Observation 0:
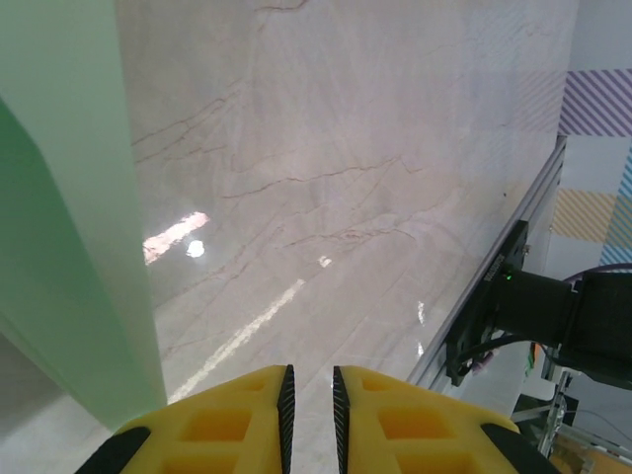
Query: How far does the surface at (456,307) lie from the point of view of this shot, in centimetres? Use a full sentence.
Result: The surface at (456,307) lies at roughly 32.4 cm from the camera.
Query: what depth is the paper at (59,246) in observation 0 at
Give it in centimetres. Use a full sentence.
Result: The camera sees the paper at (59,246) in observation 0 at a depth of 8.2 cm.
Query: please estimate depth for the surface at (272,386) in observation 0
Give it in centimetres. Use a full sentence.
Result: Measured from the camera, the surface at (272,386) in observation 0 is 7.6 cm away.
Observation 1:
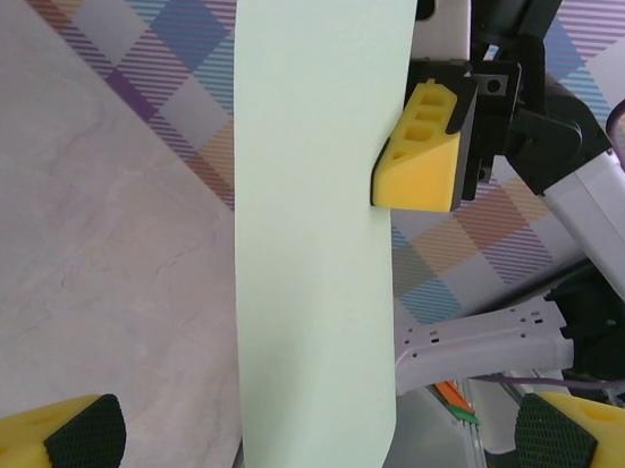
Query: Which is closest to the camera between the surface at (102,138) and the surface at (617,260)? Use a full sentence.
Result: Between the surface at (617,260) and the surface at (102,138), the nearer to the camera turns out to be the surface at (617,260).
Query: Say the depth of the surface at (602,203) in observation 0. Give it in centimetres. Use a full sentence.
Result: Relative to the camera, the surface at (602,203) in observation 0 sits at a depth of 57.5 cm.
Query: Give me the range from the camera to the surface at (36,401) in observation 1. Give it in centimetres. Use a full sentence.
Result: Looking through the camera, the surface at (36,401) in observation 1 is about 34.6 cm away.
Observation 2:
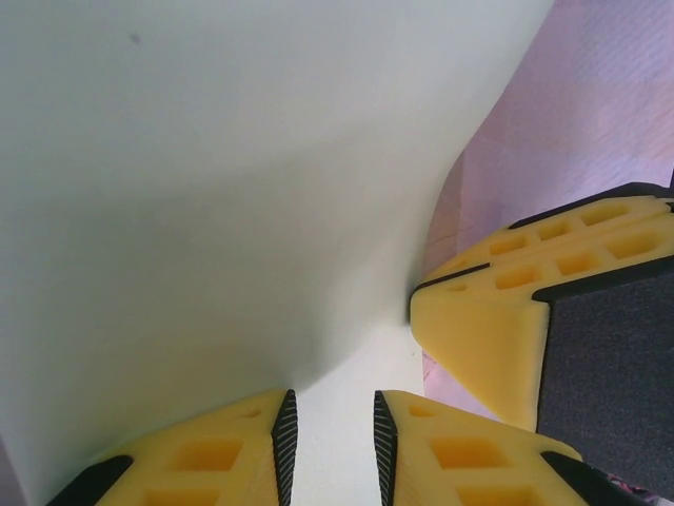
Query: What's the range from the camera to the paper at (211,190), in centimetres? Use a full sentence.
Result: The picture puts the paper at (211,190) at a depth of 6.9 cm.
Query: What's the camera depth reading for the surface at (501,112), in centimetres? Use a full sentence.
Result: The scene depth at the surface at (501,112) is 12.3 cm.
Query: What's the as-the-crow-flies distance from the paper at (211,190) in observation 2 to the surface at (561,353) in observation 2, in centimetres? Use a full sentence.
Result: Taking depth into account, the paper at (211,190) in observation 2 and the surface at (561,353) in observation 2 are 7.7 cm apart.
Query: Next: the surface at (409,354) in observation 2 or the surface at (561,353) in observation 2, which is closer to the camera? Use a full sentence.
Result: In the comparison between the surface at (409,354) in observation 2 and the surface at (561,353) in observation 2, the closer to the camera is the surface at (561,353) in observation 2.
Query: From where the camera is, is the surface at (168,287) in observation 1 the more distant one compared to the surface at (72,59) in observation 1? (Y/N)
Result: N
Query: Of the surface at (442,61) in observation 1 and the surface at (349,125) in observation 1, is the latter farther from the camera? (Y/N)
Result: N
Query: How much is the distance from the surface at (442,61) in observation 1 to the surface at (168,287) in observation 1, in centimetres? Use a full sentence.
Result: The actual distance between the surface at (442,61) in observation 1 and the surface at (168,287) in observation 1 is close to 41.2 cm.
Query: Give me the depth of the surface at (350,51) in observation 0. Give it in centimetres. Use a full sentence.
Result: Along the camera's viewing axis, the surface at (350,51) in observation 0 is 14.1 cm out.
